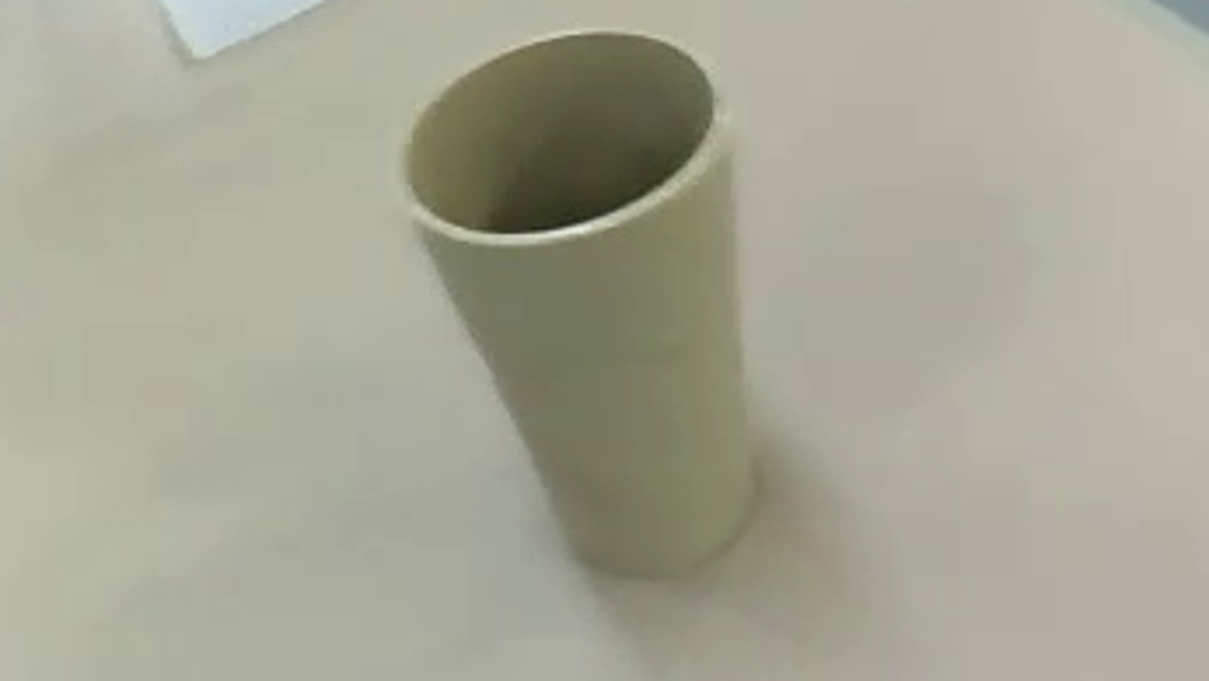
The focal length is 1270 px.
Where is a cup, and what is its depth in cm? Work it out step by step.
Location: (595, 340)
Endpoints: (481, 350), (736, 265)
Size in pixels = √((736 − 481)² + (350 − 265)²) = 269 px
Actual size ≈ 7.0 cm
Depth = focal length × actual size ÷ size in pixels = 1270 × 7.0 ÷ 269 = 33.0 cm
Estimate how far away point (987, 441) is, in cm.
39.3
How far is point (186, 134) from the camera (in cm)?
65.4
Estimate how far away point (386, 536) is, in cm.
44.5
